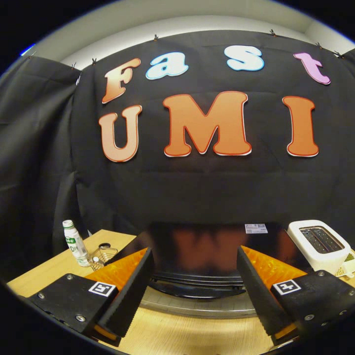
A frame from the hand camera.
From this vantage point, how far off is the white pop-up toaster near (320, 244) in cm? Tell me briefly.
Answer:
Estimated at 19.8 centimeters.
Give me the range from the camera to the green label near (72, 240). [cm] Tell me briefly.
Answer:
34.6 centimeters or so.
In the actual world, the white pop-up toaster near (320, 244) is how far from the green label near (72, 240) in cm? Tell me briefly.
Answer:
roughly 60.0 centimeters
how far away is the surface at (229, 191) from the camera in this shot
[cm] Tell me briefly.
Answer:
Around 56.4 centimeters.
